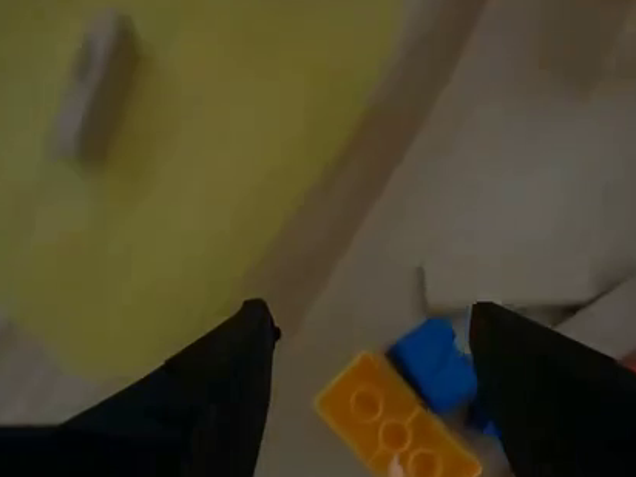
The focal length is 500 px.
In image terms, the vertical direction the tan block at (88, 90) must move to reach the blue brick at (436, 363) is down.
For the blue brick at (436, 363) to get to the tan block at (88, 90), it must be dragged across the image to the left.
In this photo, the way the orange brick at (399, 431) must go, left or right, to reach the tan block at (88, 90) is left.
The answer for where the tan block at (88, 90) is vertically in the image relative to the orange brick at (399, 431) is up.
